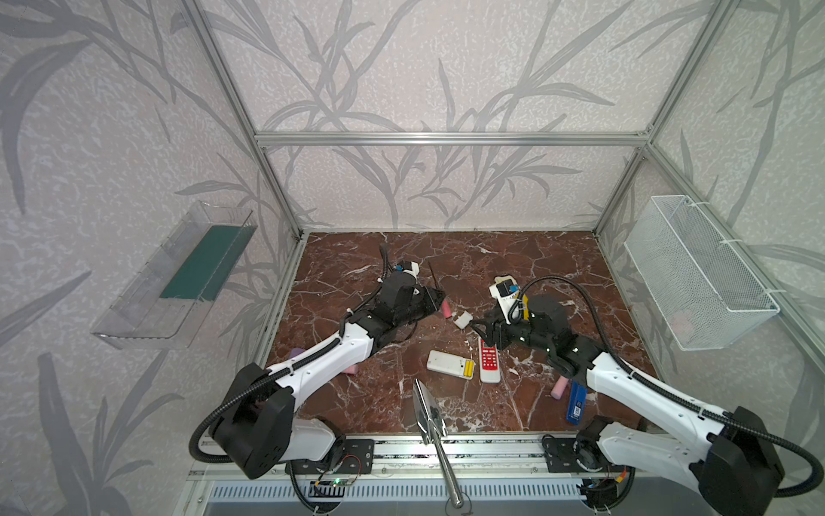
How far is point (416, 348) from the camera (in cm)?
93.8
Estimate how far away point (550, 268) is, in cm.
114.3
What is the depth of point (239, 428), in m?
0.437
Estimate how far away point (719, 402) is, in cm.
76.1
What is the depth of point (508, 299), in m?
0.703
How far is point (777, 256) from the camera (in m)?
0.641
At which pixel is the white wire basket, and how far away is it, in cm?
(705, 293), 64.8 cm
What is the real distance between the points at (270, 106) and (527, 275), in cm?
96.4
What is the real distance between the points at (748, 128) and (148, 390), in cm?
138.4
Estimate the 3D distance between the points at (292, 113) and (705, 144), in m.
1.121
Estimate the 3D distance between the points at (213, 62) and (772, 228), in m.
1.317
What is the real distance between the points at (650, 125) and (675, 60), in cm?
16.8
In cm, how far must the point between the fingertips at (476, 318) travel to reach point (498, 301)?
10.7
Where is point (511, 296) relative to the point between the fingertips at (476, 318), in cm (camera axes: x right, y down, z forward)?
6.3, -6.8, -9.5
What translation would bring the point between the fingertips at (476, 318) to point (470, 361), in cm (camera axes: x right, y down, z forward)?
-0.2, 14.4, 11.4
